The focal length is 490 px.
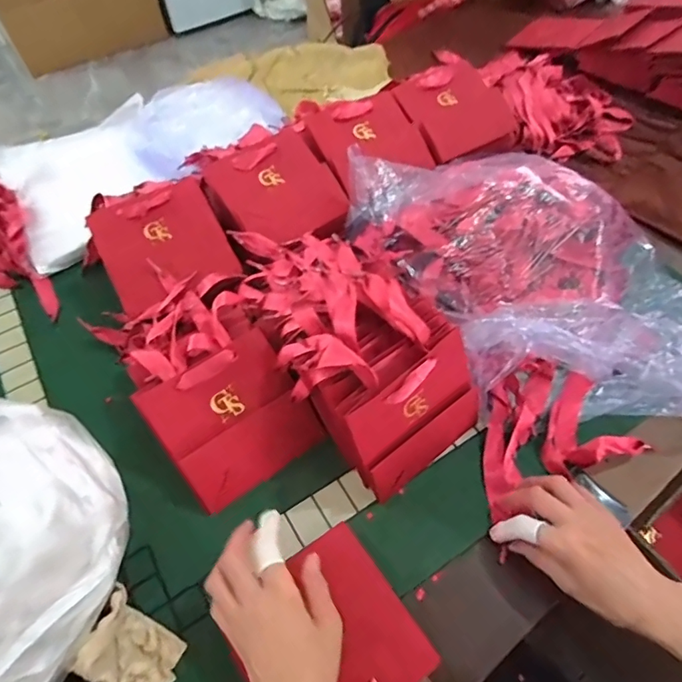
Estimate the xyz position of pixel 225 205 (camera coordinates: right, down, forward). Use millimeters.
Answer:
(-145, -169, 611)

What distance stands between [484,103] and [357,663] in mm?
723

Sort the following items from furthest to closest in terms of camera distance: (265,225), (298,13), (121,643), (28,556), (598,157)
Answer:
(298,13), (598,157), (265,225), (121,643), (28,556)

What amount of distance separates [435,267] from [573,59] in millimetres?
634

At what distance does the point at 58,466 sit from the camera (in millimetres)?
356

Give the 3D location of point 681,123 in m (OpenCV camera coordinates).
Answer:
(0.558, -0.356, 0.804)

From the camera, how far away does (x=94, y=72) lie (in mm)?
1753

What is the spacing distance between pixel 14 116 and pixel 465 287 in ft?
6.069

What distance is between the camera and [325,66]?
0.929 m

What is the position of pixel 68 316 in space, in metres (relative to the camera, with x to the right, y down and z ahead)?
(-0.350, -0.032, 0.628)

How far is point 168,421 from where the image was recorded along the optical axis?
0.473 metres

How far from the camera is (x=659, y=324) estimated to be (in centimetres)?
45.2

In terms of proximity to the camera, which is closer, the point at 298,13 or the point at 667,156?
the point at 667,156

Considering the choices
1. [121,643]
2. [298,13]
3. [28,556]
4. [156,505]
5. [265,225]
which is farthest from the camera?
[298,13]

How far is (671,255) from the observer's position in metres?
0.654

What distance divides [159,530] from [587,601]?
38.6 centimetres

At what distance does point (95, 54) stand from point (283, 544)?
7.307 ft

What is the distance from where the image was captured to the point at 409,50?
1.203 m

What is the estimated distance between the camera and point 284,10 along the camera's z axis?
2.138 metres

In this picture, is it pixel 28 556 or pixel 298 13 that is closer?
pixel 28 556

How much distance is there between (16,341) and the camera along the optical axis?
61.0cm

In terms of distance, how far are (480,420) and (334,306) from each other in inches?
8.04

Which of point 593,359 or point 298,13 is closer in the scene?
point 593,359
